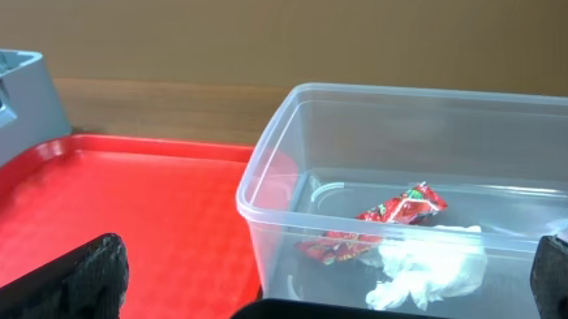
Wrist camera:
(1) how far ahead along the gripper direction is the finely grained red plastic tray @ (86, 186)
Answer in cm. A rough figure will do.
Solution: 27cm
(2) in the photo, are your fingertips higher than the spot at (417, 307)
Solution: Yes
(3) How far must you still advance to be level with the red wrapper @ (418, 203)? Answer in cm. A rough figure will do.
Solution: 23cm
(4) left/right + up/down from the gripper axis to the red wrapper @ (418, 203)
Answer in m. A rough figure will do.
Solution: 0.08m right, 0.16m down
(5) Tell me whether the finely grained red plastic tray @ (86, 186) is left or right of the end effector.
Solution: Left
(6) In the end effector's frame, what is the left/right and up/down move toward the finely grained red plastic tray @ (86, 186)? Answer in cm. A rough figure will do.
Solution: 24cm left, 18cm down
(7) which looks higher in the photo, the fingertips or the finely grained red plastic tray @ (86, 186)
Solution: The finely grained red plastic tray @ (86, 186)
